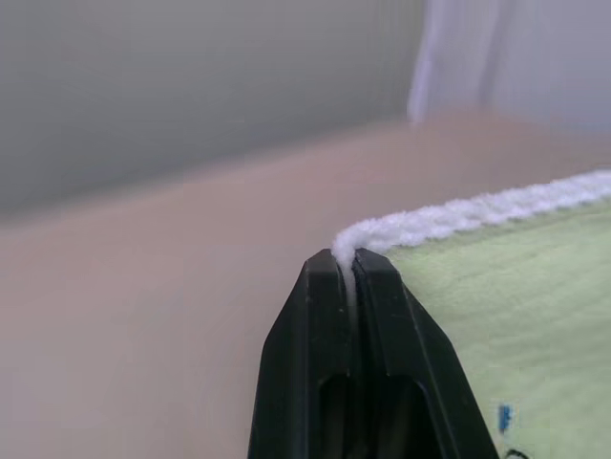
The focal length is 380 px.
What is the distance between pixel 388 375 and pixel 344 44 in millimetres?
877

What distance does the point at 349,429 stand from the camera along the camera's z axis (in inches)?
2.49

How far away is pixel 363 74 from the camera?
34.68 inches

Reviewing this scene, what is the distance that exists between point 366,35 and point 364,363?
906 mm

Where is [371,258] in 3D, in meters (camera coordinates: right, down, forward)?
(0.015, 0.006, 0.088)

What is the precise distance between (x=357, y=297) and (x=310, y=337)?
0.018 meters

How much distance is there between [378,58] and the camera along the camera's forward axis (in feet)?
2.893

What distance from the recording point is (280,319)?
72mm

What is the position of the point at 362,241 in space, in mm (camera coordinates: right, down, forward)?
(14, 3, 93)

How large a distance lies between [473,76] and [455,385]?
0.995 metres

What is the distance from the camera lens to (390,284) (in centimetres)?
7.5

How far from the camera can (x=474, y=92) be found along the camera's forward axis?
906mm

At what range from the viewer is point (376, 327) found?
66 mm

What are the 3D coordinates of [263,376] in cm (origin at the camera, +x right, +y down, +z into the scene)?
(-0.7, 2.4, 6.2)

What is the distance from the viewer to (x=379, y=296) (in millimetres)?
72

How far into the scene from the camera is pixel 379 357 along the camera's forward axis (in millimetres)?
62
